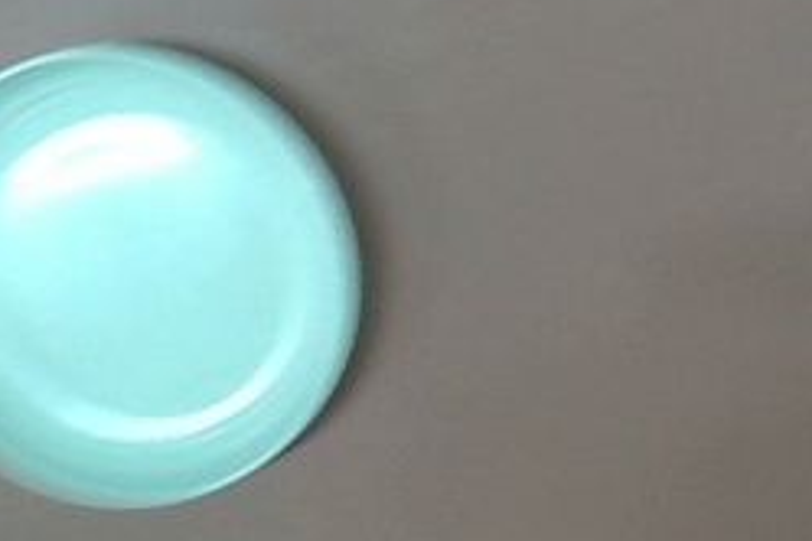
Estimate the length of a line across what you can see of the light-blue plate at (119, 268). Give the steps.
Actual size ≈ 20.1 cm
Edge pixels: (45, 55), (192, 497)
Size in pixels = √((192 − 45)² + (497 − 55)²) = 466 px
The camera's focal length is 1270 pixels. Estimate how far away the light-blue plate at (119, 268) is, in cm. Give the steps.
Distance = focal length × actual size / size in pixels = 1270 × 20.1 / 466 = 54.8 cm
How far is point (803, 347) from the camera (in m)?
0.57
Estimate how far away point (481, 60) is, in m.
0.54
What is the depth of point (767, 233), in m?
0.56
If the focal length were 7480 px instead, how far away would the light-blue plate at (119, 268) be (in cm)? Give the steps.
Distance = focal length × actual size / size in pixels = 7480 × 20.1 / 466 = 322.6 cm
